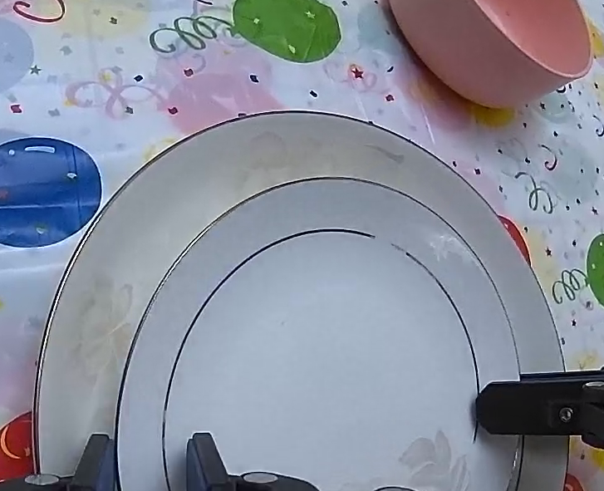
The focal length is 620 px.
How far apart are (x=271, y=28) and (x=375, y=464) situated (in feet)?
0.584

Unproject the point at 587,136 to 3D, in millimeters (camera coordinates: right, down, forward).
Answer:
(186, -71, 365)

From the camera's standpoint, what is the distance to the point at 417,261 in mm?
208

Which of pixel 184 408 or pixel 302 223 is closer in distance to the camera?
pixel 184 408

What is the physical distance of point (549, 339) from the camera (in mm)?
229

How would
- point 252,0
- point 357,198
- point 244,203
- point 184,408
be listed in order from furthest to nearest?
point 252,0 > point 357,198 > point 244,203 > point 184,408

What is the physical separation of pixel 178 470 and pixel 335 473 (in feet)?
0.176

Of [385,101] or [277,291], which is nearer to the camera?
[277,291]

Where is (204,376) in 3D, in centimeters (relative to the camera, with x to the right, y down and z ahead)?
(-2.5, 3.5, 16.2)

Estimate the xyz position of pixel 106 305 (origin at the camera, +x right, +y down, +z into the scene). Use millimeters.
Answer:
(-49, 15, 152)

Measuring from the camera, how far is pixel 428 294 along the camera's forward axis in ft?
0.686

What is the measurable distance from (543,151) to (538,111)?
28 mm

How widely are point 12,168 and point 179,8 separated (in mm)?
100

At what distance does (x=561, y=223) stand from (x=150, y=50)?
0.744 ft

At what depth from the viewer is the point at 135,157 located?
0.679ft

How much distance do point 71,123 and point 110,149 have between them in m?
0.016

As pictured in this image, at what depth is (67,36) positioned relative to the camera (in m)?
0.209

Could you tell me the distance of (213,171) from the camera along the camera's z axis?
6.91 inches

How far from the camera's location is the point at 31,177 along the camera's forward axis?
18.6cm

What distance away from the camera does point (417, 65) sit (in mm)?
295

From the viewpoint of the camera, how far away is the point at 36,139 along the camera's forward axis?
0.627 feet

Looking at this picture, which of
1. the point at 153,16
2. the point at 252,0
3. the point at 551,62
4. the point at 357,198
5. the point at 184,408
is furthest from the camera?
the point at 551,62

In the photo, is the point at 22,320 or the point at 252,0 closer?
the point at 22,320
